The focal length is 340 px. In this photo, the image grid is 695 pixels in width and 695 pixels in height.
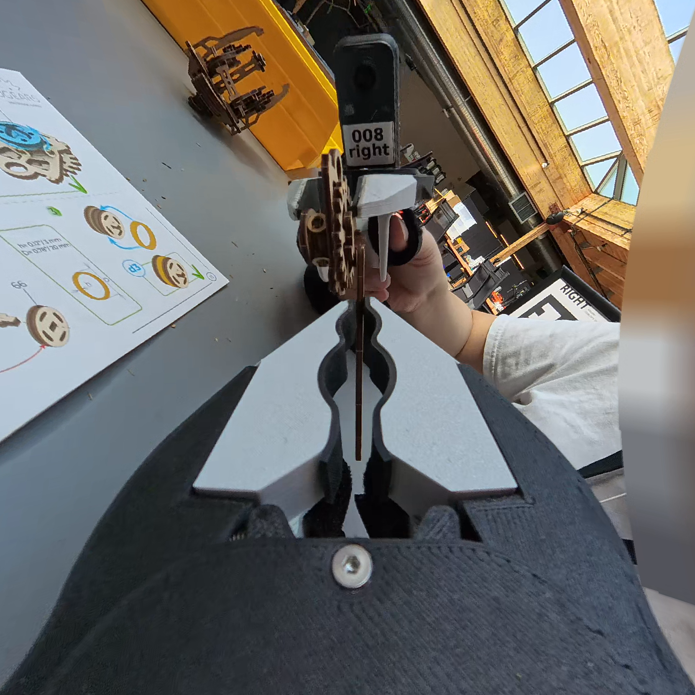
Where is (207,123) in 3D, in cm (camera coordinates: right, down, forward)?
(-13.7, -22.2, 32.7)

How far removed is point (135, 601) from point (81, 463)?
0.081 metres

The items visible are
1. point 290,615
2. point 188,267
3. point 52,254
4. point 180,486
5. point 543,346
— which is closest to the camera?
point 290,615

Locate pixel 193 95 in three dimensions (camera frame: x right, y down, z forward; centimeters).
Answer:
(-15.6, -25.9, 33.9)

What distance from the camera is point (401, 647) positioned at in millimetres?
44

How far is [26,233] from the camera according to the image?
0.134 m

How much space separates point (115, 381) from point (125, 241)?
0.259 ft

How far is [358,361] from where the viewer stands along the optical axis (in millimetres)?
167

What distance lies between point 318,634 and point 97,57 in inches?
14.04

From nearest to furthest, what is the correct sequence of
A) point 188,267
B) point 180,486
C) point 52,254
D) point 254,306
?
point 180,486 → point 52,254 → point 188,267 → point 254,306

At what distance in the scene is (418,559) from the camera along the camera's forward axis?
0.052 m

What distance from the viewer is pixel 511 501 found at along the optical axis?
63 mm

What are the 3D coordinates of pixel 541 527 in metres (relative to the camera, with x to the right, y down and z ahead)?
(0.034, 0.031, 0.059)

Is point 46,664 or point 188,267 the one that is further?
point 188,267

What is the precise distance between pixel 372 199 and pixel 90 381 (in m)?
0.128

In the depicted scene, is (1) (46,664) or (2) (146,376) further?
(2) (146,376)

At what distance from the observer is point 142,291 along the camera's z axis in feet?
0.533

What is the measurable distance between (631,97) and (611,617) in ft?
16.576

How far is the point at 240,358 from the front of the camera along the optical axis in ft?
0.627

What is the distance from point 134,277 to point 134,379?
0.055m

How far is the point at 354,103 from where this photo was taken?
23.7 centimetres

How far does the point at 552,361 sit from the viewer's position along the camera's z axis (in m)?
0.386
